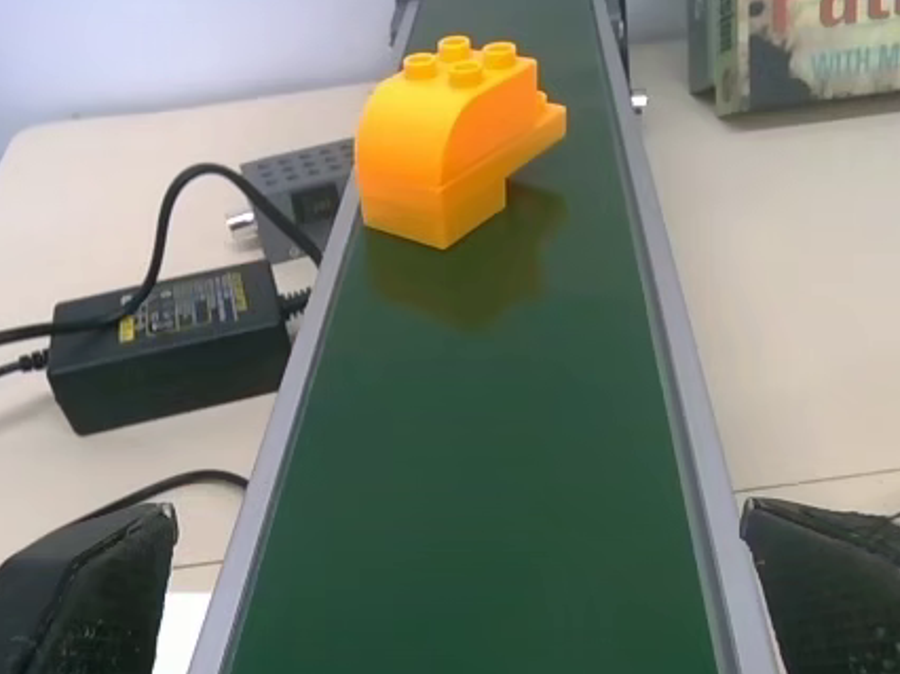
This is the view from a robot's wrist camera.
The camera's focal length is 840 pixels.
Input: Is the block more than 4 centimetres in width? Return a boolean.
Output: True
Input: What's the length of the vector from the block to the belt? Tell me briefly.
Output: Somewhere around 13.0 centimetres.
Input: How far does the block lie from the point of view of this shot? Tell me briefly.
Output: Roughly 22.2 centimetres from the viewpoint.
